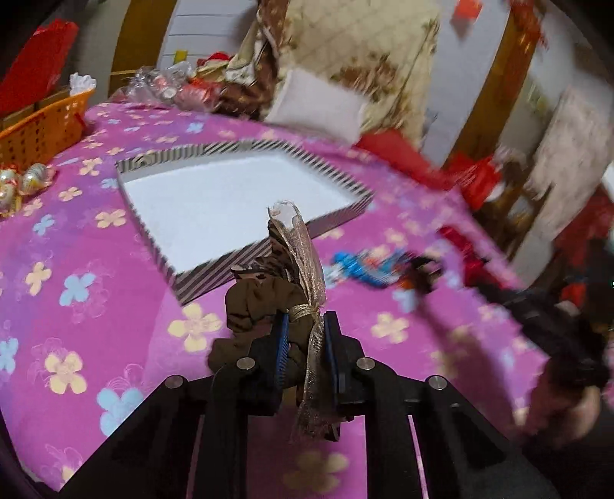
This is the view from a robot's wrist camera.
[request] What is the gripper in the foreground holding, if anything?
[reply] It is holding a bunched brown fabric item with a shiny, pale gold-coloured strip on it.
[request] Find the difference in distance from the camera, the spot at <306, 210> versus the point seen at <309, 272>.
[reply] The spot at <306, 210> is 21cm farther back.
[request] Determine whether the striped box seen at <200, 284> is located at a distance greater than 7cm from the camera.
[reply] Yes.
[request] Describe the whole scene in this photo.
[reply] A gripper is working over a bed or similar surface covered with a purple cloth printed with yellow and blue flowers. An open, shallow box with a white inside and striped sides sits on the cloth, with a few small blue and red items to its right. Behind it are a white pillow, a patterned cloth, an orange basket and some red bags, and another black gripper is partly visible at the right.
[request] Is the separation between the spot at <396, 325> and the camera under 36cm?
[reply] Yes.
